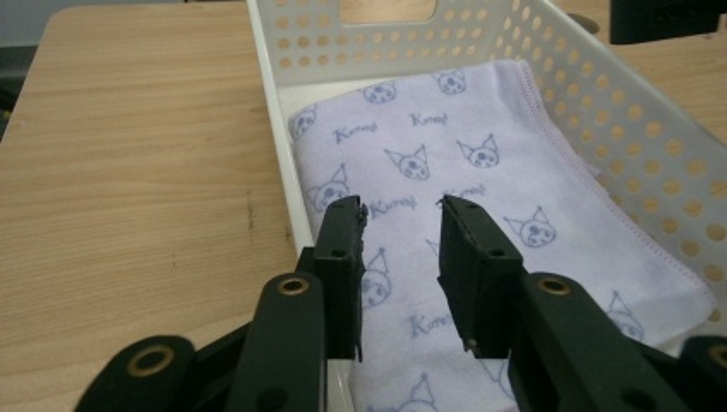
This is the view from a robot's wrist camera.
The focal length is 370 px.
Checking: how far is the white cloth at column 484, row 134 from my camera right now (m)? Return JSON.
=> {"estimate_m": 0.241}
